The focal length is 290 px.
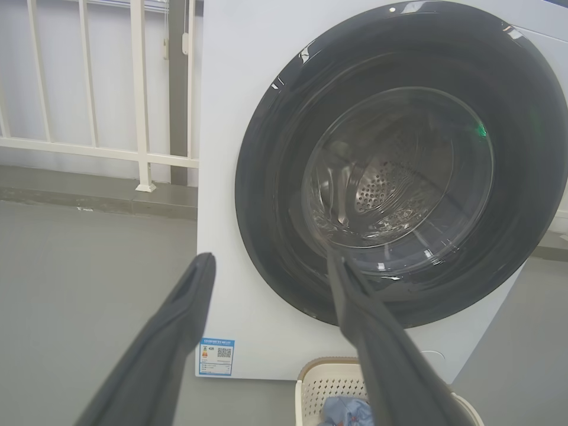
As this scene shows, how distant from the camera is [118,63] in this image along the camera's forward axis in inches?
44.48

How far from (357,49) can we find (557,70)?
0.988ft

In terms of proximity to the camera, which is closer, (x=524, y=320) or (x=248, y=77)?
(x=248, y=77)

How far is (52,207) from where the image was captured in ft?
3.955

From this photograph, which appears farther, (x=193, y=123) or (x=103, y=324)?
(x=193, y=123)

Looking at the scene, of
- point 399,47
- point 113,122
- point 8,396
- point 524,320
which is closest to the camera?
point 399,47

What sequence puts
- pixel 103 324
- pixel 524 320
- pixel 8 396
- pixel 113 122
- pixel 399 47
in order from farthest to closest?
pixel 113 122 → pixel 524 320 → pixel 103 324 → pixel 8 396 → pixel 399 47

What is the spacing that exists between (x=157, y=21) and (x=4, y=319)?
108.0 centimetres

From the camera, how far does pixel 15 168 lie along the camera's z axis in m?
1.286

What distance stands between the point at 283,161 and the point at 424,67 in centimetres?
21.1

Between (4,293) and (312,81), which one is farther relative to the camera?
(4,293)

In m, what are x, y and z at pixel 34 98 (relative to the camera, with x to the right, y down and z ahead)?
(-0.981, -0.453, 1.134)

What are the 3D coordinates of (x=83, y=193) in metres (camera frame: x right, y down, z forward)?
(-0.855, -0.082, 1.235)

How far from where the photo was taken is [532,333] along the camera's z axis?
91.2 cm

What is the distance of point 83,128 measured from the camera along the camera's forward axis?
1.208 m

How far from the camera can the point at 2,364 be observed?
0.558m

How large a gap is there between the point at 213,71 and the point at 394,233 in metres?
0.390

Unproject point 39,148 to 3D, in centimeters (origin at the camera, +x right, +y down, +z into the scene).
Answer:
(-101.3, -27.0, 119.3)

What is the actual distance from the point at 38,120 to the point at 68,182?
27.3 cm

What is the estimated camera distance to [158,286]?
2.812ft

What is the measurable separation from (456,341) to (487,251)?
24.8 cm

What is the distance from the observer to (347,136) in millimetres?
440

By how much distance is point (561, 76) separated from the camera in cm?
40.9
